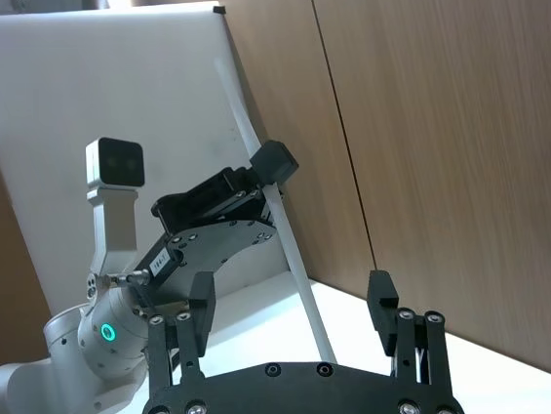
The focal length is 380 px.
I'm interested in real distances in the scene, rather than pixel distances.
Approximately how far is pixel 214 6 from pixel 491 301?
2.717 ft

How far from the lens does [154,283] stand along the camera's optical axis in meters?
0.246

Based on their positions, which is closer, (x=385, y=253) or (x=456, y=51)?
(x=456, y=51)

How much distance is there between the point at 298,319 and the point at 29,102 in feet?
2.232

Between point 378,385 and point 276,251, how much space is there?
2.910 feet

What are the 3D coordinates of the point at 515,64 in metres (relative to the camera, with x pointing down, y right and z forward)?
(-0.138, 0.233, 0.371)

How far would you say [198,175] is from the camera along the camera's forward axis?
895 mm

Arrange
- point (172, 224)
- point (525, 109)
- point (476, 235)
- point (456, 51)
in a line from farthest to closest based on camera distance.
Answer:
point (476, 235), point (456, 51), point (525, 109), point (172, 224)

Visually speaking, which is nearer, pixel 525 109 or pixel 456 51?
pixel 525 109

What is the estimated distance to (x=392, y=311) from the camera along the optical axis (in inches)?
6.09

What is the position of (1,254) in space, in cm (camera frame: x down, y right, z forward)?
(10.1, -58.4, 79.9)

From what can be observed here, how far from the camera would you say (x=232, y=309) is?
0.869m

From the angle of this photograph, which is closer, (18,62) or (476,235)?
(476,235)

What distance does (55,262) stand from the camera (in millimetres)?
782

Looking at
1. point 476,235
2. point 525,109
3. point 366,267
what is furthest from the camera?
point 366,267

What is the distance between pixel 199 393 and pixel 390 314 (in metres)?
0.080

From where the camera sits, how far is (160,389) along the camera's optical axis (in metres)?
0.115

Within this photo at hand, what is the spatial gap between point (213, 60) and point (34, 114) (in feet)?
1.310

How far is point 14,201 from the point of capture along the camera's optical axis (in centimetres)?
74.5

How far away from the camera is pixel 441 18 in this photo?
1.388ft

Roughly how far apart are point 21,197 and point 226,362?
1.698 feet

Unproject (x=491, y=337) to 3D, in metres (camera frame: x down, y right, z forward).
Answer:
(0.169, 0.281, 0.505)

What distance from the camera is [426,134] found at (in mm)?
493
